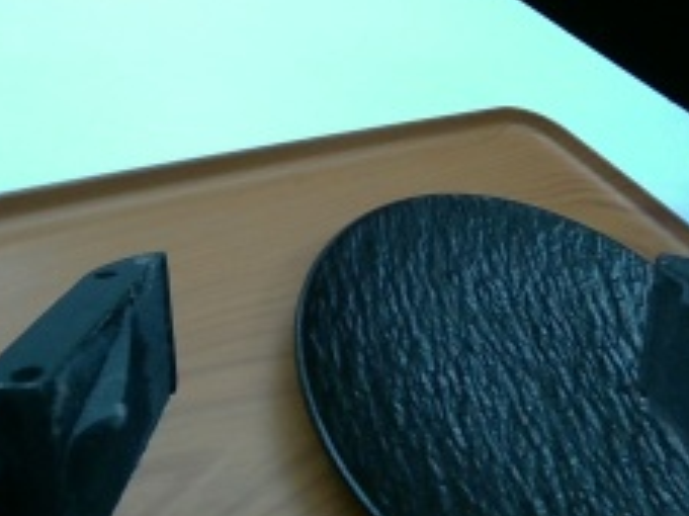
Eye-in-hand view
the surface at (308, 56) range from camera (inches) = 18.3
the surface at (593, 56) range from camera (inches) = 24.1
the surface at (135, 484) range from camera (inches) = 8.4
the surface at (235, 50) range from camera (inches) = 17.5
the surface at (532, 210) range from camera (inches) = 13.2
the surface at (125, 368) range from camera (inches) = 3.1
